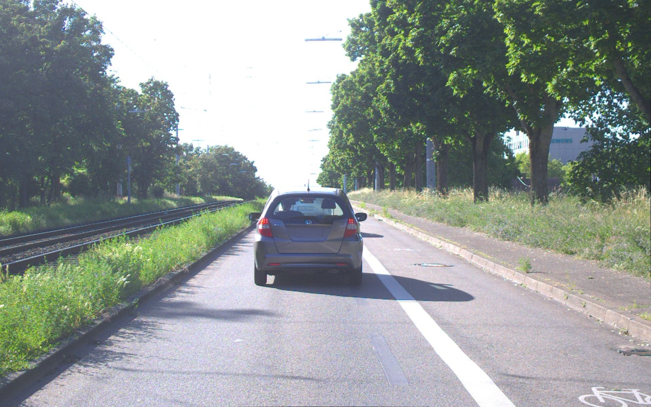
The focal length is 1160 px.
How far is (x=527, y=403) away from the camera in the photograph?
320 inches

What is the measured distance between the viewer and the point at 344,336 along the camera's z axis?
11.7 m

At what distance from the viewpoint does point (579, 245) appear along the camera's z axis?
2243cm

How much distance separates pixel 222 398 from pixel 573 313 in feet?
23.9

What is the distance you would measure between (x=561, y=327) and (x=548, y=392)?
4.17m

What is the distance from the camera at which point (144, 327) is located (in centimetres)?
1230

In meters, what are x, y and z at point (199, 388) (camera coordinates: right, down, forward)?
(-0.91, 1.39, 8.59)

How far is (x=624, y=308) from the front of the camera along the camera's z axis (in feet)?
44.2

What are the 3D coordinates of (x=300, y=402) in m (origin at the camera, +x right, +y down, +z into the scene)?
(-0.16, 1.41, 8.09)

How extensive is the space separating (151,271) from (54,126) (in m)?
62.0

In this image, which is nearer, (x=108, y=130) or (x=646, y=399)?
(x=646, y=399)

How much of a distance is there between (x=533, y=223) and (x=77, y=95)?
44.2m

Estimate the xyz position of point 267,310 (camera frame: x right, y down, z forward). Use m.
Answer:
(-0.67, 1.33, 14.00)

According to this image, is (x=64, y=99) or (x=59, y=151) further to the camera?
(x=59, y=151)

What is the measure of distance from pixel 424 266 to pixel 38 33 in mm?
45341

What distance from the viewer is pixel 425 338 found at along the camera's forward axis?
11.5 metres

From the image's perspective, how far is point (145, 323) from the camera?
12.6m

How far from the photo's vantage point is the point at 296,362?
32.7 feet

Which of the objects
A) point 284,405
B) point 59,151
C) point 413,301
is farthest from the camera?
point 59,151

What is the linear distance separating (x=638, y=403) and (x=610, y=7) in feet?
42.2

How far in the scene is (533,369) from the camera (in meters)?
9.70

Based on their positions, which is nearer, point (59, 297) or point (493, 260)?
point (59, 297)

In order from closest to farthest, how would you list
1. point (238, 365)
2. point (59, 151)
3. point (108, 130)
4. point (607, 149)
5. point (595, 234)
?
point (238, 365) < point (595, 234) < point (607, 149) < point (59, 151) < point (108, 130)
